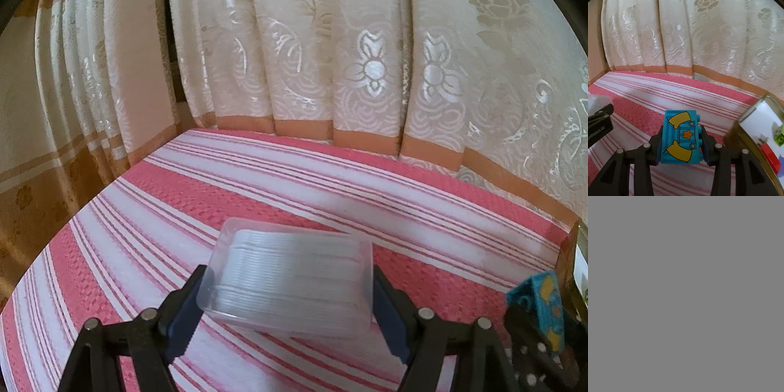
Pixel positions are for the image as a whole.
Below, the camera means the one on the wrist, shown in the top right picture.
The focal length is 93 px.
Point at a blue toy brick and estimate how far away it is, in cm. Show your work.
Pixel: (679, 137)
Edge pixels: (661, 137), (698, 137)
Apparent size = 698 − 661 = 37 px
Real size ≈ 3.8 cm
Distance = focal length × real size / apparent size = 93 × 3.8 / 37 = 9.6 cm
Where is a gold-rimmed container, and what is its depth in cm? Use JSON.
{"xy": [741, 117], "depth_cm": 11.4}
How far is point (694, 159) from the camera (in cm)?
7.5
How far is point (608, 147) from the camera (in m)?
0.117
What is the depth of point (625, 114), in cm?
17.7
